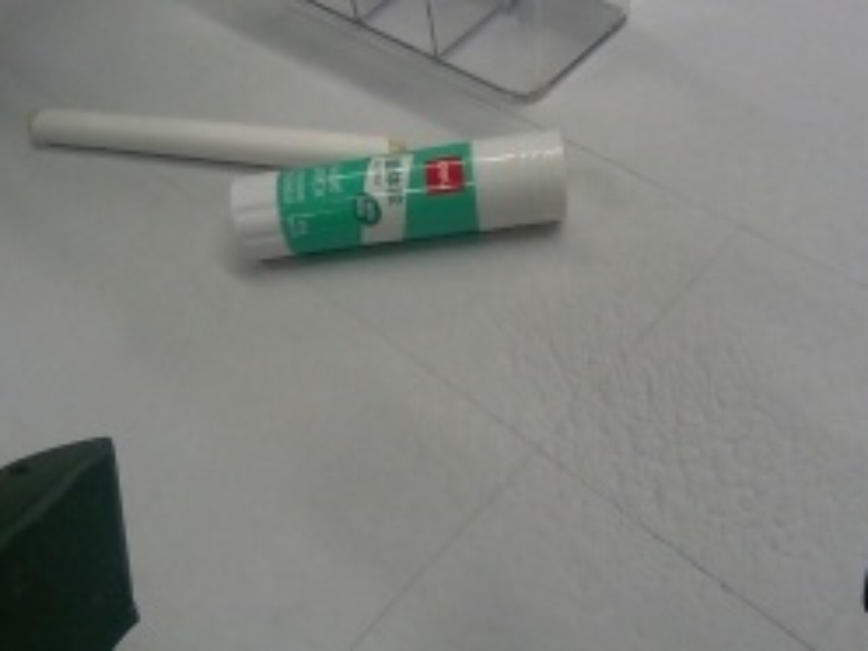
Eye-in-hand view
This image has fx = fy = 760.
### The white stick near (183, 138) would fall on which page of a book spread, right or left, if the image is printed mirrored?
Right.

### If the photo were cut along a vertical line running between the glossy plastic glue stick near (484, 183) and the white stick near (183, 138), which piece would hold the glossy plastic glue stick near (484, 183), the left or right one?
Right.

